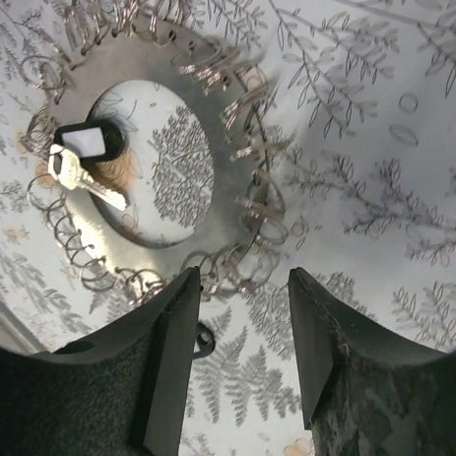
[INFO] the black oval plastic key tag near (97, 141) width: 2 centimeters
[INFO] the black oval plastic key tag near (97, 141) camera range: 20 centimeters
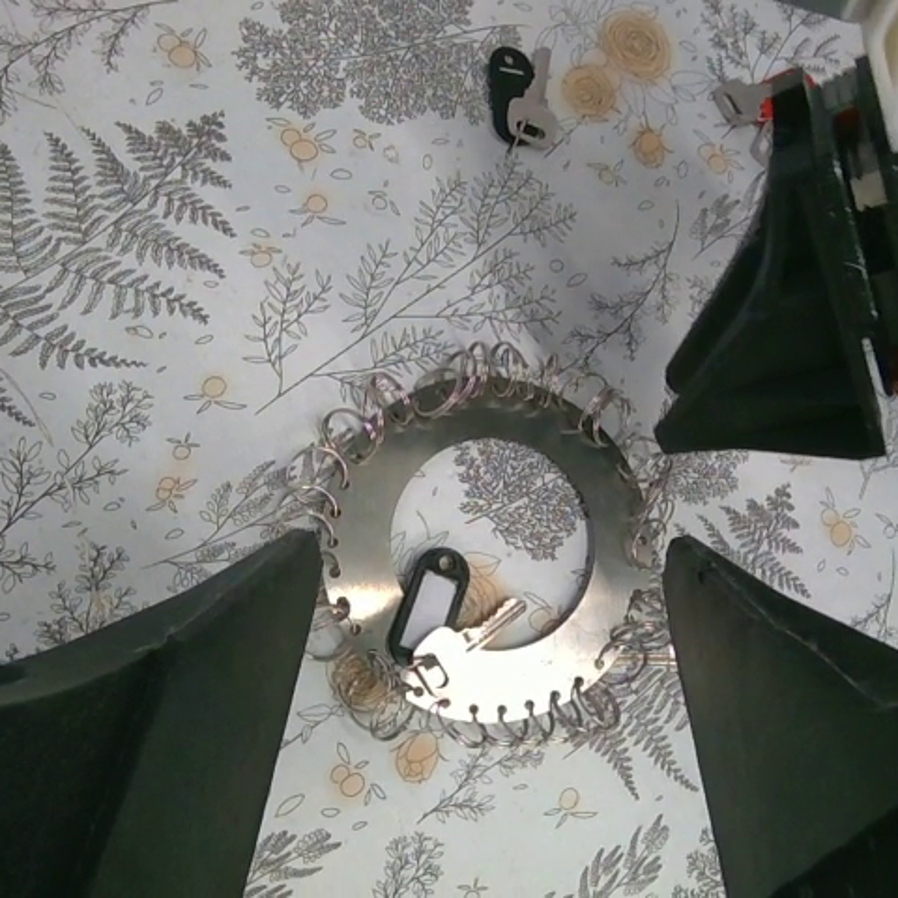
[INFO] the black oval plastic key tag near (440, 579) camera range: 28 centimeters
